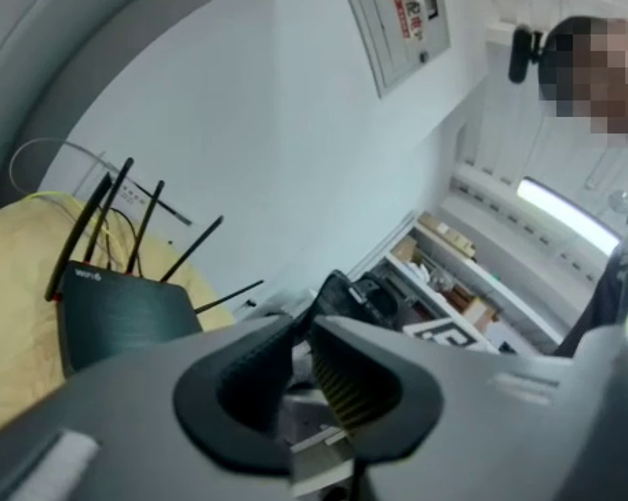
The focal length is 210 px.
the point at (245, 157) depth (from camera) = 52.7 centimetres
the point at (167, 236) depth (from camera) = 52.0 centimetres
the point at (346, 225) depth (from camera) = 96.5 centimetres
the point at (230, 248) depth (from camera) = 69.6 centimetres
